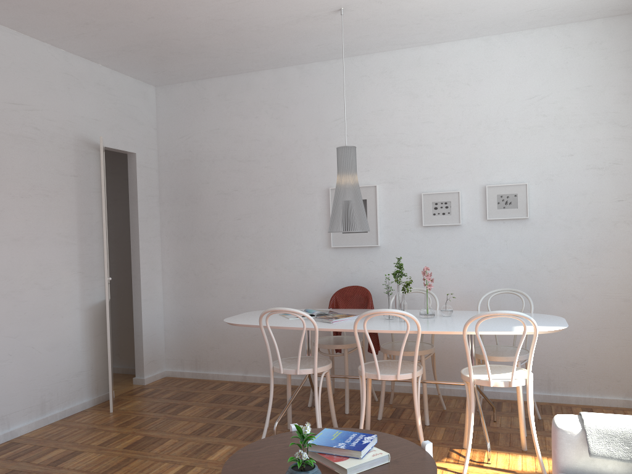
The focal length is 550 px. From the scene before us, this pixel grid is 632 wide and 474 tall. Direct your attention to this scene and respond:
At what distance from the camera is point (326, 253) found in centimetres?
489

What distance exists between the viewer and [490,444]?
3.45 m

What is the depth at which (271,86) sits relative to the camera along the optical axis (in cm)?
504

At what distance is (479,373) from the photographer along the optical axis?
3.20 metres

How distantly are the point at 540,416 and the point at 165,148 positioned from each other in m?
4.11

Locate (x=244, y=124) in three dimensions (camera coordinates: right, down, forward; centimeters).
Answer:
(-67, -115, 514)

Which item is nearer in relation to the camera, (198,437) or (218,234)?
(198,437)

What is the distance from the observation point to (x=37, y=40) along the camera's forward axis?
415 centimetres

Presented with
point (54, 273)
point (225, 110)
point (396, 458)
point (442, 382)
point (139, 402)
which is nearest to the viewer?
point (396, 458)

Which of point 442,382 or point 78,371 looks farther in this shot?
point 78,371

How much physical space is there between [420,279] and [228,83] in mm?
2566

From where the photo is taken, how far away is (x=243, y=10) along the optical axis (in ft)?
12.3

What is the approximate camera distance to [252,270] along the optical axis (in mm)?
5151

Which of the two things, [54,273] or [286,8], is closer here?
[286,8]

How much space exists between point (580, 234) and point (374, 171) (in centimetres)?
170

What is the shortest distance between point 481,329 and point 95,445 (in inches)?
103

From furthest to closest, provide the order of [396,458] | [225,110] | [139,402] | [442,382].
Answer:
1. [225,110]
2. [139,402]
3. [442,382]
4. [396,458]

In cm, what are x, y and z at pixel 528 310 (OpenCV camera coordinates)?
(167, 51, 431)

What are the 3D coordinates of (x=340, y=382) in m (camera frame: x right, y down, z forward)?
(0.22, 1.21, 4.85)

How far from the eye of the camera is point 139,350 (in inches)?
206

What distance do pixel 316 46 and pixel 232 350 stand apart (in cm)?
286

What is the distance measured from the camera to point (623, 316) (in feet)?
13.4

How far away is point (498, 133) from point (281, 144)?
1.88 meters
